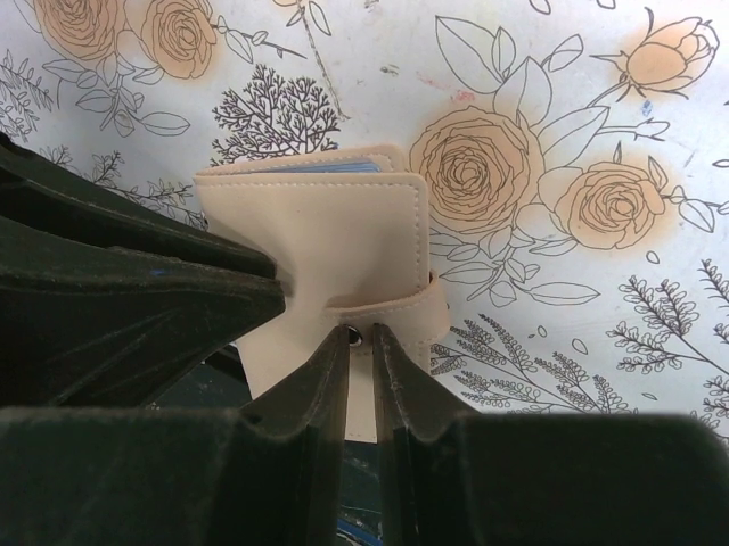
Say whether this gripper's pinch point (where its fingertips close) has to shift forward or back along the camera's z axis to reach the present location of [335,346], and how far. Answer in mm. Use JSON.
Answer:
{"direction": "back", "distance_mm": 28}

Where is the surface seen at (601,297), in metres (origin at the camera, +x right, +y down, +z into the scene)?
(0.075, 0.006, 0.141)

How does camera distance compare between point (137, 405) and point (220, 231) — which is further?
point (220, 231)

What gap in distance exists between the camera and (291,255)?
15.2 cm

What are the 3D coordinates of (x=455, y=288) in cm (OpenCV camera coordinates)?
(3.1, 0.4, 15.5)

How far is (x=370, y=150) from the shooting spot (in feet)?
0.47

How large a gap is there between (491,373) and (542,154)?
0.08 meters

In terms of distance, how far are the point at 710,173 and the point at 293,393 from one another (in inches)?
4.81

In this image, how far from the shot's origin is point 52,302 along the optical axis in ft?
0.32

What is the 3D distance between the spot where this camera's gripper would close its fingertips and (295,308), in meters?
0.03

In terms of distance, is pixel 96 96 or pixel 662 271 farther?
pixel 96 96

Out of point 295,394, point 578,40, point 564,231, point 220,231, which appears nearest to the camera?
point 295,394

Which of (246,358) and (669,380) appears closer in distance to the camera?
(669,380)

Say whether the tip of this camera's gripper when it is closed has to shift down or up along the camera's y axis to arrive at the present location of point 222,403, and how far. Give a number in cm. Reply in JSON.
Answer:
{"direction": "down", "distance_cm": 4.3}

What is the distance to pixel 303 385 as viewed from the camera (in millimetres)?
93

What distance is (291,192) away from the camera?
14.2cm

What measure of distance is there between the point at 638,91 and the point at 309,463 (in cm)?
12.3

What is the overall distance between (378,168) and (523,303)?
66 mm

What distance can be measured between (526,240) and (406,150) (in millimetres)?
47

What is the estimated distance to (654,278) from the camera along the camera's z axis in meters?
0.13

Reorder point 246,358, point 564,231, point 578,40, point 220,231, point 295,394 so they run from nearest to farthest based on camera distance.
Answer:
point 295,394 → point 578,40 → point 564,231 → point 220,231 → point 246,358

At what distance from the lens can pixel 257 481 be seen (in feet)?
0.14

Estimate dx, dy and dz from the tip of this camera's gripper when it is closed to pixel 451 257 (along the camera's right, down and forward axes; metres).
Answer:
(0.031, -0.026, 0.001)

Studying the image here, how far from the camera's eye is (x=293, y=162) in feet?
0.49

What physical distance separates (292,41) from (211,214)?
0.204 ft

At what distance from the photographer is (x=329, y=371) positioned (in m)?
0.10

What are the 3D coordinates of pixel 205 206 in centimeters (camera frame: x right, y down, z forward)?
(-5.5, -2.5, 15.4)
